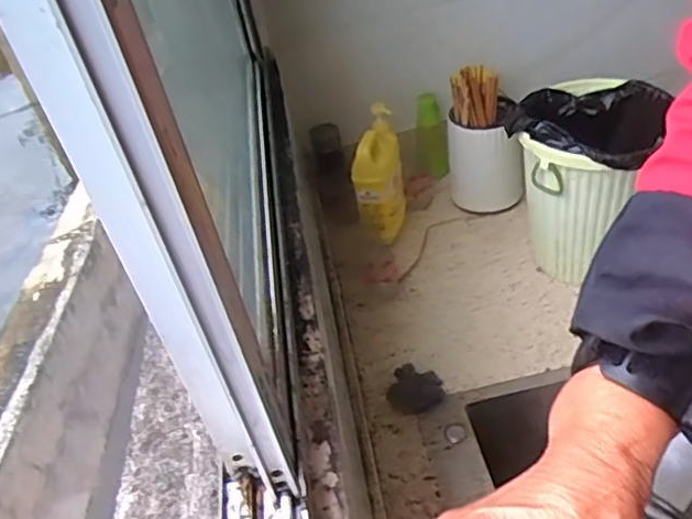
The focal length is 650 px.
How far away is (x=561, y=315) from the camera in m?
1.156

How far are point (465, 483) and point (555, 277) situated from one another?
0.468m

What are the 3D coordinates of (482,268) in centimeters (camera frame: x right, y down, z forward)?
(27.6, 1.9, 131.1)

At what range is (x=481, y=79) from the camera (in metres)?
1.322

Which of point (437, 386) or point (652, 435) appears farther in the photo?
point (437, 386)

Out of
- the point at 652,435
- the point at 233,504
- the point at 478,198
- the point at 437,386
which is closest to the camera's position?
the point at 652,435

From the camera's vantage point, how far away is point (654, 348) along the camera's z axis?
0.262 meters

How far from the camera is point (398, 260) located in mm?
1378

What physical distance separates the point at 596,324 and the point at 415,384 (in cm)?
78.5

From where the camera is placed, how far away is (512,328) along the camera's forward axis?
3.805ft

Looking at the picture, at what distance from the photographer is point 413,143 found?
5.282ft

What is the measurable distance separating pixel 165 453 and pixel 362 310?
0.743 metres

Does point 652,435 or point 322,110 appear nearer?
point 652,435

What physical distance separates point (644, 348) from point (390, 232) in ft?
3.734

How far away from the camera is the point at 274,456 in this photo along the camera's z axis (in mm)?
452

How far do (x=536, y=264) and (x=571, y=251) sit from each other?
150 mm

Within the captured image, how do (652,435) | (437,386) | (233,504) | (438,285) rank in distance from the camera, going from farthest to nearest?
(438,285) → (437,386) → (233,504) → (652,435)

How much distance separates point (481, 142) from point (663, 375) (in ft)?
3.763

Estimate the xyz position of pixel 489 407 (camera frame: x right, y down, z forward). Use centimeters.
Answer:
(22.7, 23.5, 102.8)

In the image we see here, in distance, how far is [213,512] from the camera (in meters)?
0.503

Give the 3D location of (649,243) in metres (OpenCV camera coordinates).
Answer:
(0.134, -0.007, 0.283)

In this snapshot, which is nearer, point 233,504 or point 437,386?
point 233,504

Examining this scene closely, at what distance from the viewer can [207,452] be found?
0.547 m
